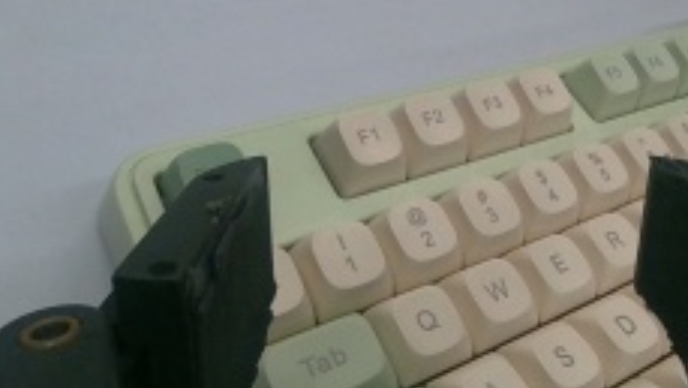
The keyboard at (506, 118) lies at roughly 16.7 centimeters from the camera.
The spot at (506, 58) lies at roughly 24.9 centimeters from the camera.
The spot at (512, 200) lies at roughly 15.4 centimeters from the camera.
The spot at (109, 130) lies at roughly 19.3 centimeters from the camera.
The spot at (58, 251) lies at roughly 16.6 centimeters from the camera.
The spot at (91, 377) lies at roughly 6.3 centimeters from the camera.
